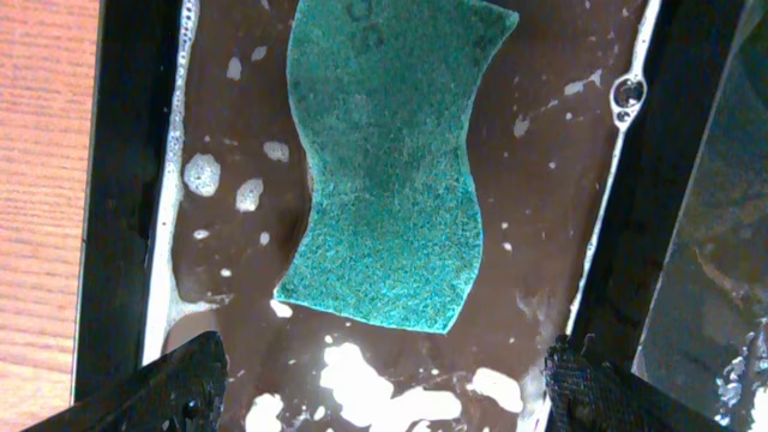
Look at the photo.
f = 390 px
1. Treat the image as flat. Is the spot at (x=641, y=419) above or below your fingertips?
below
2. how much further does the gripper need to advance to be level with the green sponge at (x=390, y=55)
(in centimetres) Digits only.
8.5
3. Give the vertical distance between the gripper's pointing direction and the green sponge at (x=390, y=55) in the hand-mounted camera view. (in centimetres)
up by 6.2
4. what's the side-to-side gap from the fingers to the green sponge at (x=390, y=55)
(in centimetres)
right by 0.2
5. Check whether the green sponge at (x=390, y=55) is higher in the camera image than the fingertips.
yes
